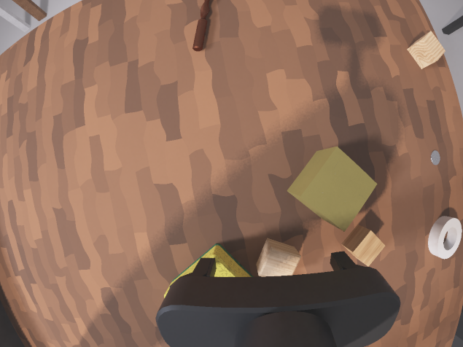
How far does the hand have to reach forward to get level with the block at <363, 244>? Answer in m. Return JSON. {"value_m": 0.027}
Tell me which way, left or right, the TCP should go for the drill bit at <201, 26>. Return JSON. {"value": "left"}
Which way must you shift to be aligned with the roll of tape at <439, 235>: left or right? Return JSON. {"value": "right"}
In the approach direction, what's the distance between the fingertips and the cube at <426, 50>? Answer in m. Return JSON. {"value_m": 0.075}
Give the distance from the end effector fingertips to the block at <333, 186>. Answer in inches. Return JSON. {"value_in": 3.0}
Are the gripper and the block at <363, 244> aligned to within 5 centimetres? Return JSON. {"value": false}
